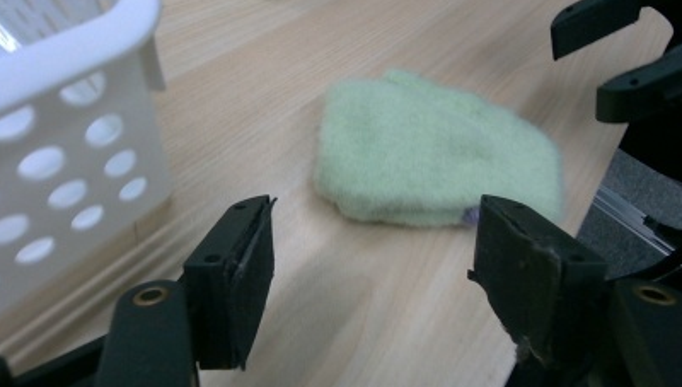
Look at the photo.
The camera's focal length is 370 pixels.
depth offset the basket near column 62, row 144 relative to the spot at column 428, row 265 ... -6.7 centimetres
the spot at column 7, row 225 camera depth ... 9.0 centimetres
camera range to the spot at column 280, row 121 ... 17.5 centimetres
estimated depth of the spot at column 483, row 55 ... 23.6 centimetres
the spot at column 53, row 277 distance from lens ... 12.0 centimetres
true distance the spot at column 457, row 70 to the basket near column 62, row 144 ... 20.2 centimetres
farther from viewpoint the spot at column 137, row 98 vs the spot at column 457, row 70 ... the spot at column 457, row 70
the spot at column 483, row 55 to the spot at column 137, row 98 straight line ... 21.2 centimetres
